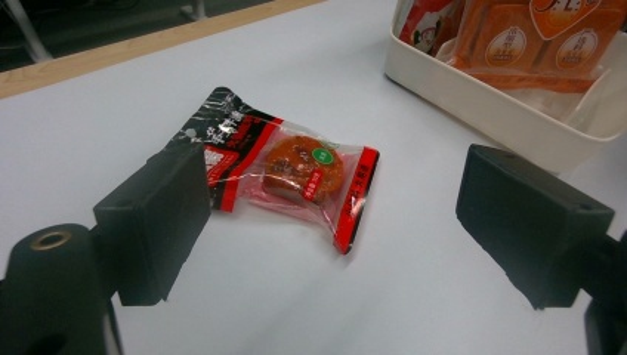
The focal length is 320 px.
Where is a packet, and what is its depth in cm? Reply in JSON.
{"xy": [300, 175], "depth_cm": 23.1}
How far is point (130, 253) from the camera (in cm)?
6.6
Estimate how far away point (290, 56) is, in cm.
37.7
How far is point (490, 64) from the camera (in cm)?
30.0
